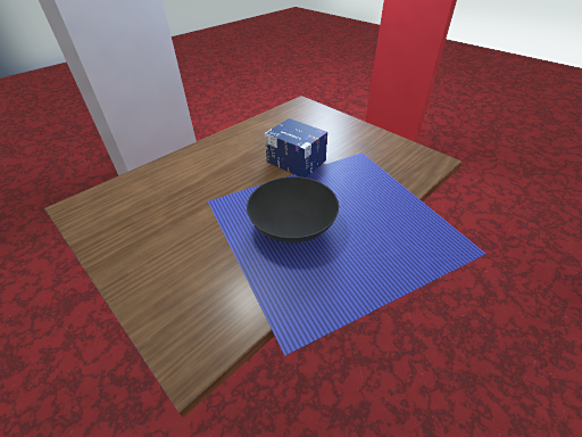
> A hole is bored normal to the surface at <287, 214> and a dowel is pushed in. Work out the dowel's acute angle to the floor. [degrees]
About 88°
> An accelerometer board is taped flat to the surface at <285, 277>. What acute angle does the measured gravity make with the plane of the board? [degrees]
About 90°
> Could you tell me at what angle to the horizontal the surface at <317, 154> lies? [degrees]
About 90°
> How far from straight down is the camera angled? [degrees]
About 46°
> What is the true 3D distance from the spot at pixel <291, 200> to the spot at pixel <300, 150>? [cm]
About 13.0 cm
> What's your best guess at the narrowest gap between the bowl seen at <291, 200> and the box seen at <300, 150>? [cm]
About 6.9 cm
